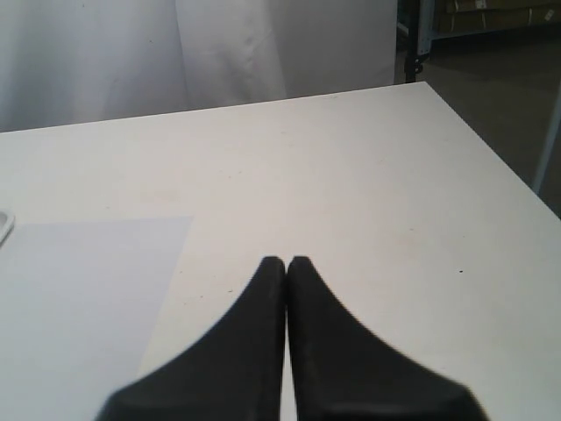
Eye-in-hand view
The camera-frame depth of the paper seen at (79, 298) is 36 cm.
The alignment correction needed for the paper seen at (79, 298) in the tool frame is 16 cm to the left and 13 cm down.
